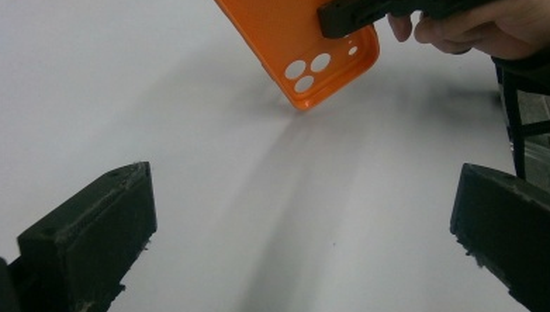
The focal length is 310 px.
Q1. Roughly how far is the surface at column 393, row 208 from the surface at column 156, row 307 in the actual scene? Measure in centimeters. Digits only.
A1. 15.9

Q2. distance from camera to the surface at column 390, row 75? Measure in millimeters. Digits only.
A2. 313

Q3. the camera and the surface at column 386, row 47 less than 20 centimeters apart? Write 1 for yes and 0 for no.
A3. 0

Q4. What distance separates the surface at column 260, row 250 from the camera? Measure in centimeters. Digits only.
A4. 17.8

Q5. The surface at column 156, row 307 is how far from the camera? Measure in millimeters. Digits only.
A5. 152

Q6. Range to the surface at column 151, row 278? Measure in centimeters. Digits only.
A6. 15.9

